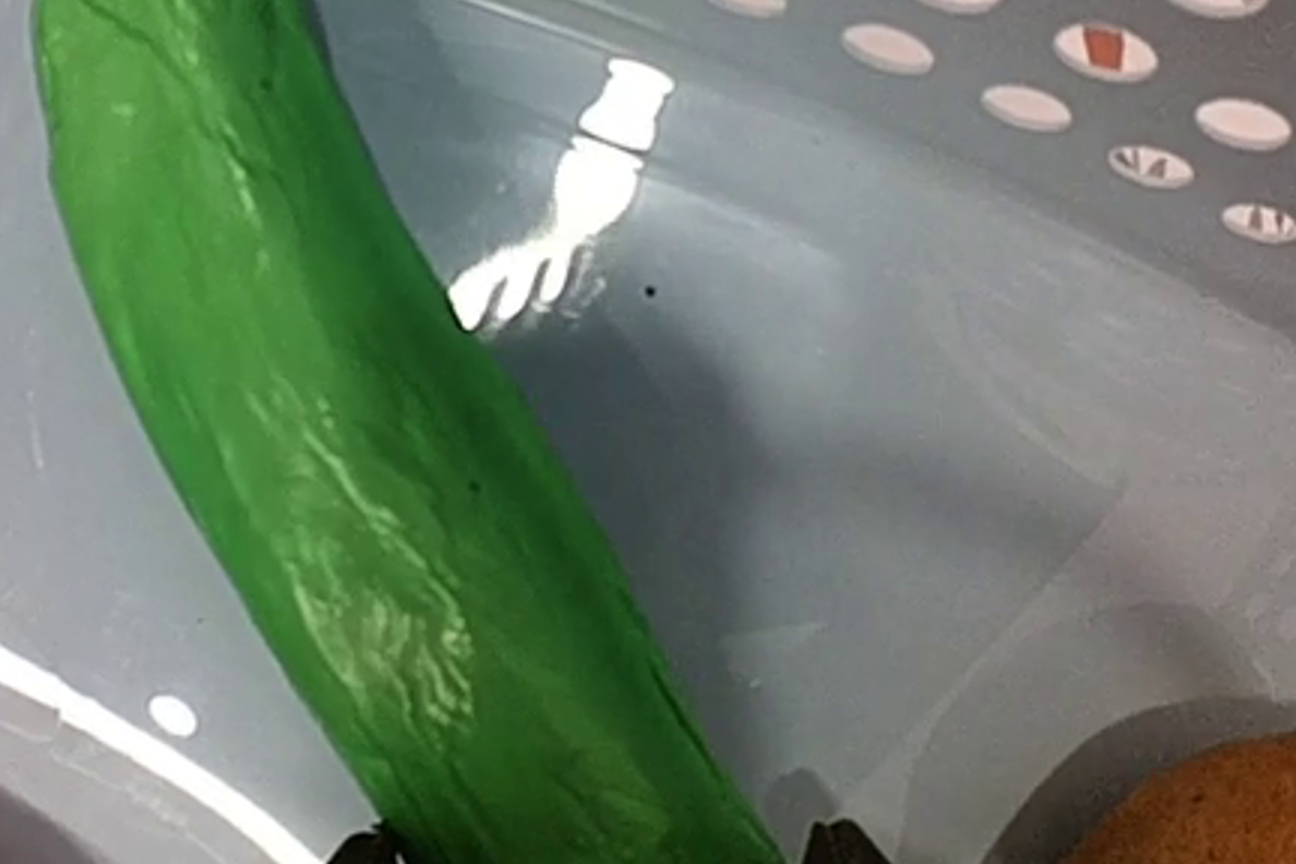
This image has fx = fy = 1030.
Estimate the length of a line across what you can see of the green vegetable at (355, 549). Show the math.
True span ~ 2.9 cm
Edge pixels: (248, 608), (548, 445)
Span in the image = sqrt((548 - 248)**2 + (608 - 445)**2) = 341 px
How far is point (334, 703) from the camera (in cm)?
7.9
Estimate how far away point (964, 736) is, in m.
0.108
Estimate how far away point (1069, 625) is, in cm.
10.9
